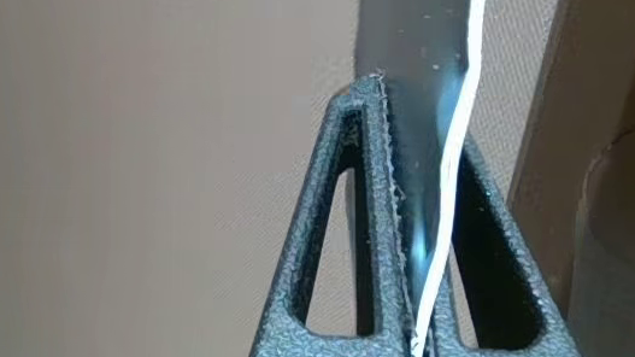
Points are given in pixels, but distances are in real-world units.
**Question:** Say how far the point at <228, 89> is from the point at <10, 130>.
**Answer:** 21.5 centimeters

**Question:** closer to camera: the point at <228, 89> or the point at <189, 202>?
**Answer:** The point at <228, 89>

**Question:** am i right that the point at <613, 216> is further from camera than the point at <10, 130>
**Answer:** No

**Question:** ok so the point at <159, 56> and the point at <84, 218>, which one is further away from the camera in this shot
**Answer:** The point at <84, 218>

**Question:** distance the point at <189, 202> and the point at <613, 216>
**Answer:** 20.0 centimeters

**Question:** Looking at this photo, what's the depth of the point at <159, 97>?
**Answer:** 32.9 centimeters

